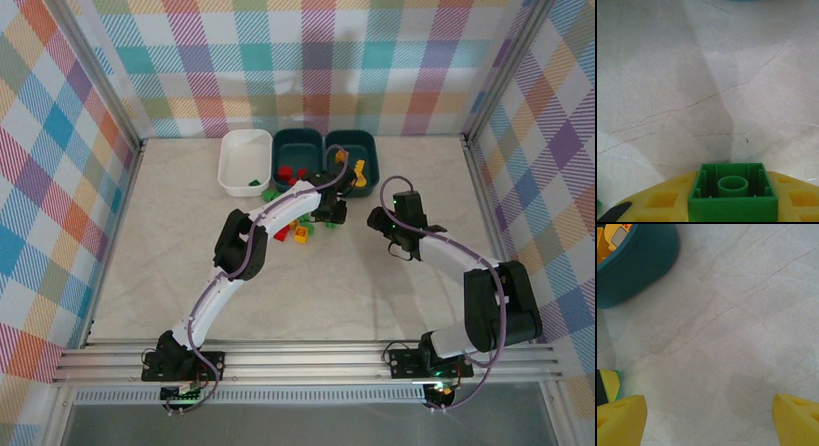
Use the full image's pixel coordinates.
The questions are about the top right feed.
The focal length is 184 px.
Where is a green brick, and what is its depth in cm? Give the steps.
Position in the image: (733, 193)
Opposite edges: (691, 193), (775, 193)
Span in pixels = 775 - 691 = 84 px
True span ≈ 3.1 cm
Depth = focal length × true span / span in pixels = 184 × 3.1 / 84 = 6.8 cm
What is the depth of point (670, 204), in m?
0.070
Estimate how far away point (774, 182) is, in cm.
7.8
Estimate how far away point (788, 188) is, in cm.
7.1
